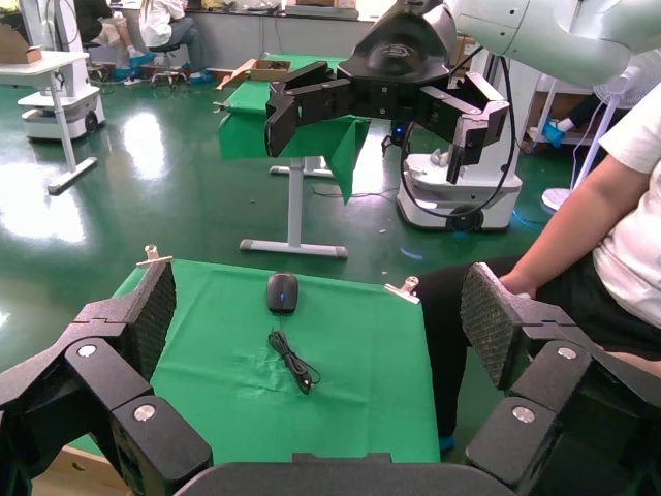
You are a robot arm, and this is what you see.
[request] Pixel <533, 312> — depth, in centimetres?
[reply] Approximately 12.9cm.
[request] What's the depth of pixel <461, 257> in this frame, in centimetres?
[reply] The depth is 213.2cm.
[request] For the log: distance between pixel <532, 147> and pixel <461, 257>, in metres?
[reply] approx 1.556m
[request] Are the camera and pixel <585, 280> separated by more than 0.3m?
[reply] yes
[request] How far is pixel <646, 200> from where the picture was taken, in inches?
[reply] Roughly 26.4in from the viewpoint.
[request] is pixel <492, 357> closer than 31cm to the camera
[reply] yes
